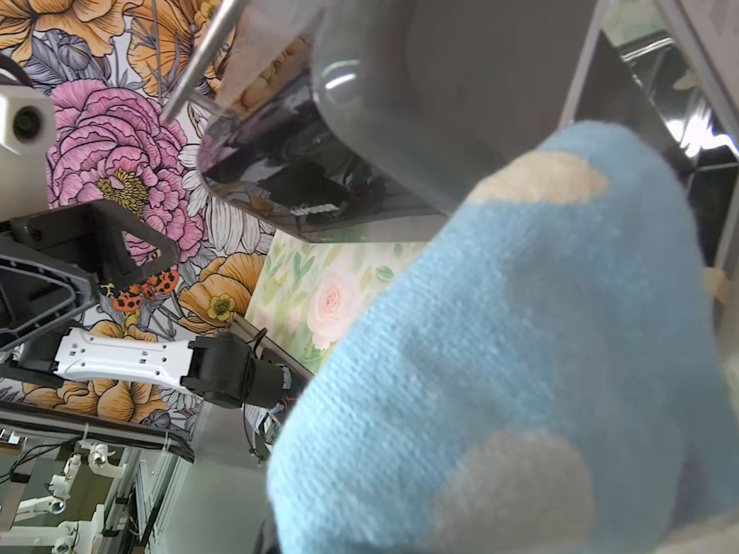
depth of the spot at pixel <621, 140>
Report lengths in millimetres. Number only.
105

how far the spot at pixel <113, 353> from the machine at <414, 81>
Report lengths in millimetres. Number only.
516

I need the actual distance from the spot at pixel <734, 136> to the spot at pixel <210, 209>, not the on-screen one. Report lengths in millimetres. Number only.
718

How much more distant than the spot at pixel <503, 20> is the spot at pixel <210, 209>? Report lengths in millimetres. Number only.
625

